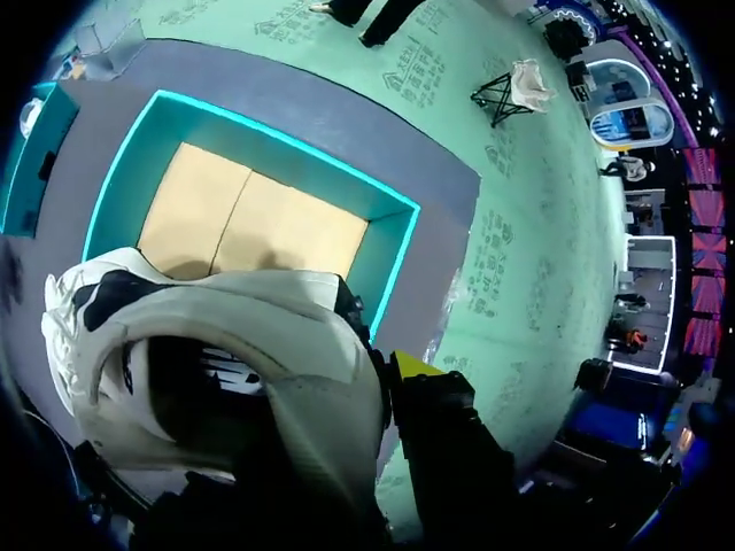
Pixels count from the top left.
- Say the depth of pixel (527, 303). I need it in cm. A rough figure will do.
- 189 centimeters
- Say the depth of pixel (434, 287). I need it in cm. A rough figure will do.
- 48 centimeters
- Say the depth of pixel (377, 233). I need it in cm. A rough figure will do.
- 35 centimeters
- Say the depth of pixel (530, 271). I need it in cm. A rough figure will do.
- 189 centimeters
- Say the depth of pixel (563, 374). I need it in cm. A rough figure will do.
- 250 centimeters
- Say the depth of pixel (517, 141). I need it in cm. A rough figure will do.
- 181 centimeters
